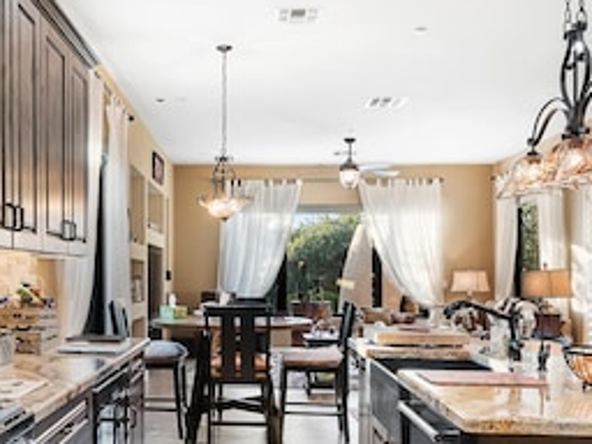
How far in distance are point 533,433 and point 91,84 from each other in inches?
133

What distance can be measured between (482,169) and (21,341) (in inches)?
324

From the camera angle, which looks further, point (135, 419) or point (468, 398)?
point (135, 419)

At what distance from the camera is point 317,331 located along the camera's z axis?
753 cm

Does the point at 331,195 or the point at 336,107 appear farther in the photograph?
the point at 331,195

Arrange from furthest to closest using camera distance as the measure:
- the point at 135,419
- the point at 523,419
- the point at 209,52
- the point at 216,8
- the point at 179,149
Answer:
the point at 179,149 > the point at 209,52 > the point at 216,8 > the point at 135,419 > the point at 523,419

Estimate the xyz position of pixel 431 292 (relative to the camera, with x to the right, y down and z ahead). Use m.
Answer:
(1.83, 1.02, 9.55)

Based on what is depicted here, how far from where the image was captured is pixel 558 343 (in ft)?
12.2

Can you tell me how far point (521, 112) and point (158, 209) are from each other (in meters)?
4.22

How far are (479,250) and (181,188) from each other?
433cm

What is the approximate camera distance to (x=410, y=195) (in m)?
9.73

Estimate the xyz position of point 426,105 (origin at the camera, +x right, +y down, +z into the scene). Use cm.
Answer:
(122, -111, 682)

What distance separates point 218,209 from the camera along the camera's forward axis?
22.2 feet

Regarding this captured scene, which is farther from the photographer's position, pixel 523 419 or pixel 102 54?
pixel 102 54

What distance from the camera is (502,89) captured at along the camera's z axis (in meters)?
6.32

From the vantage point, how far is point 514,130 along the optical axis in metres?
8.00

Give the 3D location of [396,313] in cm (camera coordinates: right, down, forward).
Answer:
(126, 122, 879)

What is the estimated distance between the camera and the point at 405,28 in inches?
187

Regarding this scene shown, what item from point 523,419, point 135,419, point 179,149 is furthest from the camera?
point 179,149

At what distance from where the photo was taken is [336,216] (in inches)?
393

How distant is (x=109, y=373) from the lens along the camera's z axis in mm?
2651

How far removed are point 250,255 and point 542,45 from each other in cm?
514

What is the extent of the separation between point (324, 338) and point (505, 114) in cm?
295
